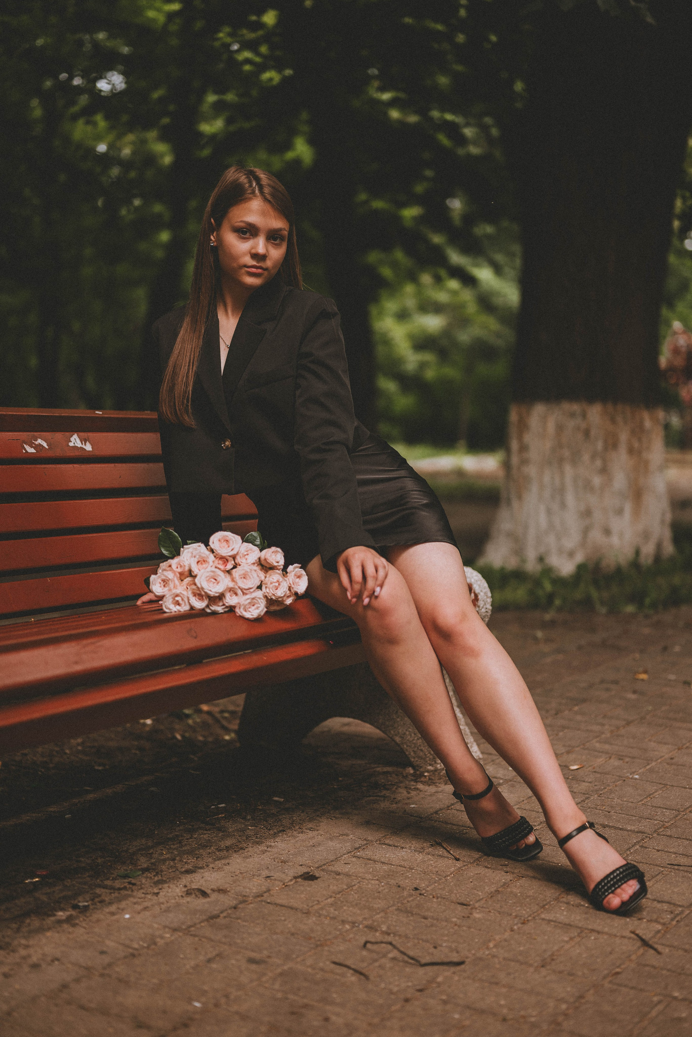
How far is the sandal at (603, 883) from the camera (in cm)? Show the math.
Edge pixels: (569, 832), (634, 905)
Real size ≈ 16.2 cm
Apparent size = √((634 − 569)² + (905 − 832)²) = 98 px
Focal length ≈ 1440 px
Depth = focal length × real size ÷ apparent size = 1440 × 16.2 ÷ 98 = 238.0 cm
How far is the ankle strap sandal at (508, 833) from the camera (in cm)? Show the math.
Edge pixels: (486, 775), (534, 857)
Real size ≈ 17.5 cm
Apparent size = √((534 − 486)² + (857 − 775)²) = 95 px
Depth = focal length × real size ÷ apparent size = 1440 × 17.5 ÷ 95 = 265.3 cm
